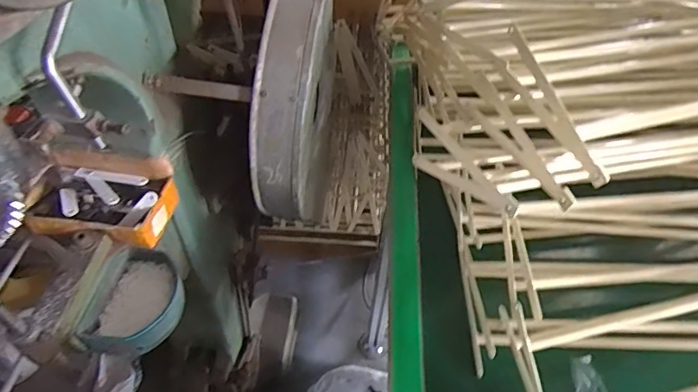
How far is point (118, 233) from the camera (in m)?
0.647
